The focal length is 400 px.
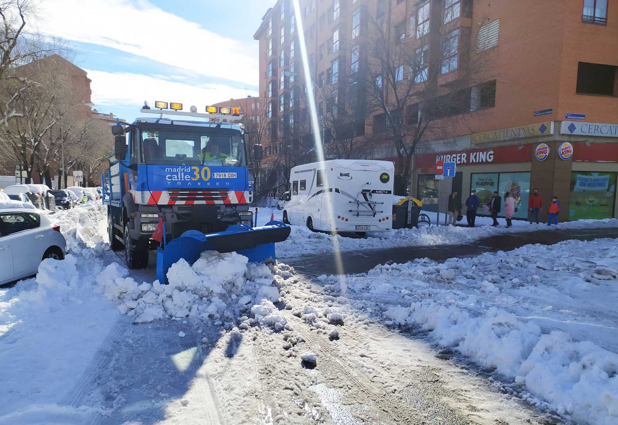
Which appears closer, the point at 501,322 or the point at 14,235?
the point at 501,322

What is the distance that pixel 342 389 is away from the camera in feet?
12.4

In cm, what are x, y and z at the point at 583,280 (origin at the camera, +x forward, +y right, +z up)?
(773, 529, -132)

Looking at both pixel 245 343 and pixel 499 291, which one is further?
pixel 499 291

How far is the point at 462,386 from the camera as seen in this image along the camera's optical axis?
385 cm

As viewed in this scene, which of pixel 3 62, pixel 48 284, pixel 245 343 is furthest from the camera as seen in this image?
pixel 3 62

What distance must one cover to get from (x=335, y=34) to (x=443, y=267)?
138 ft

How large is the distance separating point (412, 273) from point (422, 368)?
414cm

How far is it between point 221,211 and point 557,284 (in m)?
6.77

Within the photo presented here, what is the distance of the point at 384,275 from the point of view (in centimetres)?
822

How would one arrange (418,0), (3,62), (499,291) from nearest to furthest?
(499,291), (3,62), (418,0)

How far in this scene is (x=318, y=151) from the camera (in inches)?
1168

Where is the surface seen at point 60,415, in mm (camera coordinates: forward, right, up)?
(3181, -1991, -1625)

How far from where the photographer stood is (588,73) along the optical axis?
22672mm

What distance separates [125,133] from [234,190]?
2629 mm

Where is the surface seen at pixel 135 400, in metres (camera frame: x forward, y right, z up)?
(3.50, -1.53, -1.65)

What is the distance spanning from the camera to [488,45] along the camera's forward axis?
2499cm

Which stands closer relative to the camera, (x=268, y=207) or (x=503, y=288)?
(x=503, y=288)

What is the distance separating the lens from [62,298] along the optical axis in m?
5.80

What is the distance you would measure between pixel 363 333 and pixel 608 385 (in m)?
2.57

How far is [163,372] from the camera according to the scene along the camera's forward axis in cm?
404

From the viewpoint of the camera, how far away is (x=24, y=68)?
2573 cm

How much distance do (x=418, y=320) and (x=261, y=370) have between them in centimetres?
245
